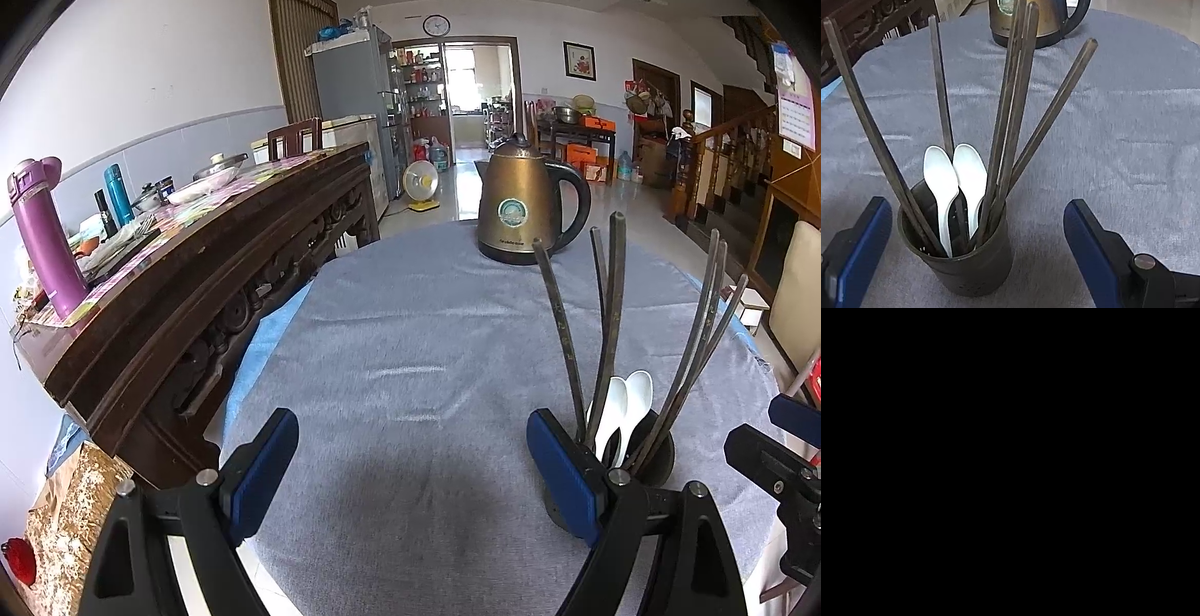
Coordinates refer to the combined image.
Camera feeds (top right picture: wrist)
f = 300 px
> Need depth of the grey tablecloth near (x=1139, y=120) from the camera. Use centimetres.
38.9 cm.
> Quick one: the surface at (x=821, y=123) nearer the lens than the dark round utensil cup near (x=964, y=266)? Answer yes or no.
No.
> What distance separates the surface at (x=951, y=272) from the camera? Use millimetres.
202 mm.
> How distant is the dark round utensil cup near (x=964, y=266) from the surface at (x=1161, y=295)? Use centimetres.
14.5 cm.
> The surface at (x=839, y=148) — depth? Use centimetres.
40.6 cm.
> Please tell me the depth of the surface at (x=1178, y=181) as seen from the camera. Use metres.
0.315 m.
